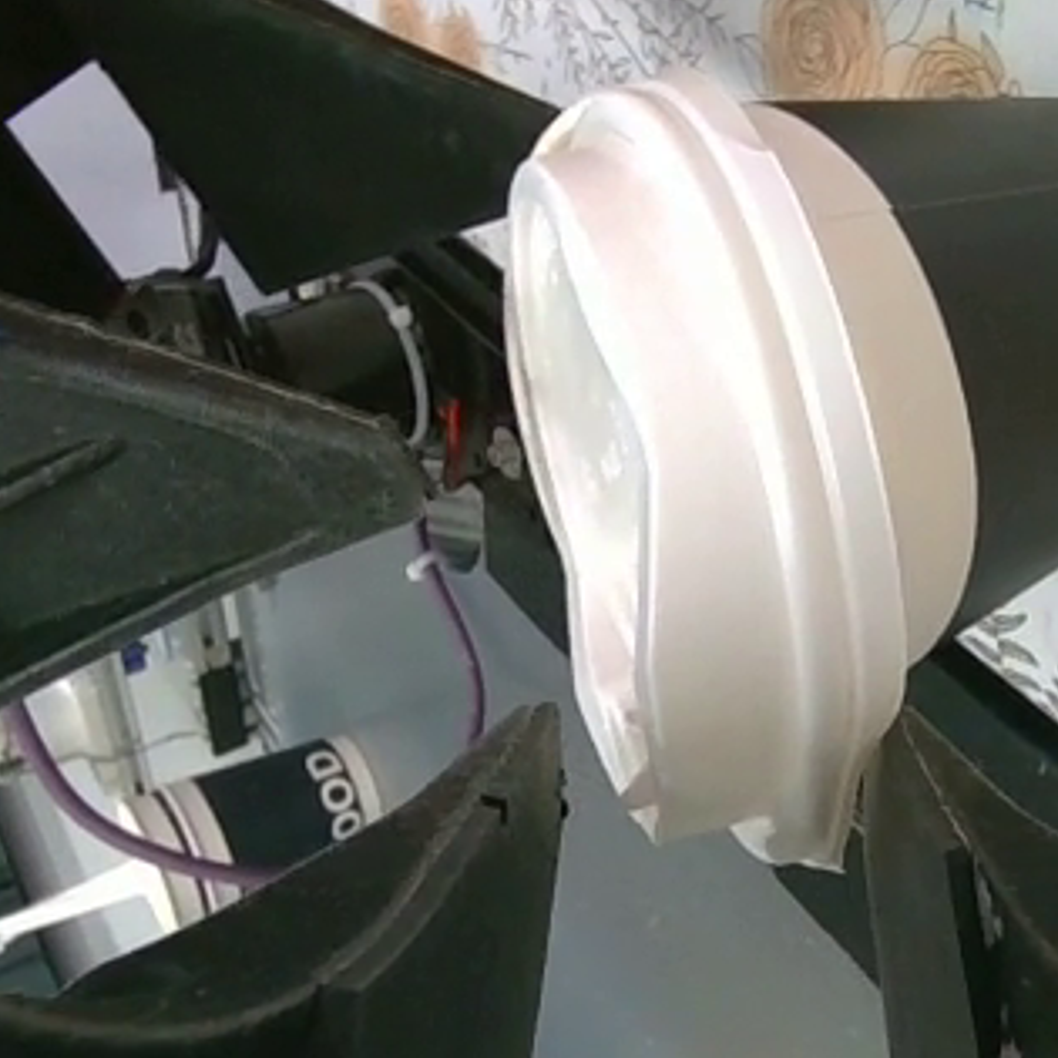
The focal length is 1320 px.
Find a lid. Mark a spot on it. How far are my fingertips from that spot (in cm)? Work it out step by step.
Where the fingertips would meet: at (711, 739), depth ≈ 14.9 cm
Lid: at (747, 629), depth ≈ 13.5 cm
Forward = object depth − fingertip depth = 13.5 − 14.9 = -1.4 cm
Right of the fingertips ≈ 0.4 cm
Down from the fingertips ≈ -1.3 cm
Distance = √(forward² + right² + down²) = √((-1.4)² + 0.4² + (-1.3)²) = 2.0 cm
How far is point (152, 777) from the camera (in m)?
1.440
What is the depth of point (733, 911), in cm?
45.7
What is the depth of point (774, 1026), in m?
0.458
